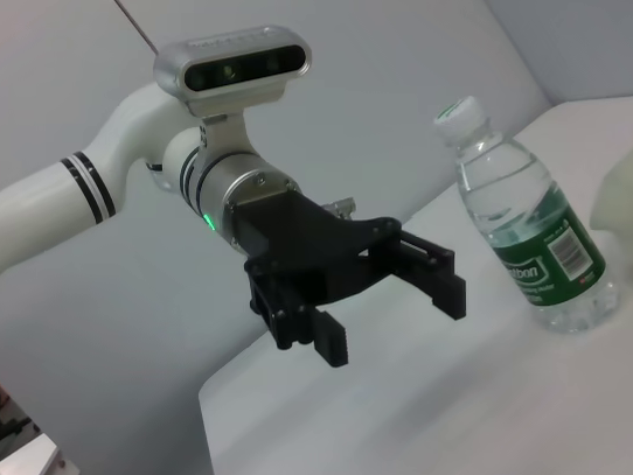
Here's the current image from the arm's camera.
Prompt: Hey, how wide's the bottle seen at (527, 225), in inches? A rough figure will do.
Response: Approximately 2 inches.

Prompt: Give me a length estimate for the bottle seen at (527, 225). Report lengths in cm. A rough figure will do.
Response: 18 centimetres end to end.

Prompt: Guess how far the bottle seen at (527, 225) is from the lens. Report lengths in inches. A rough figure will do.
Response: 18 inches.

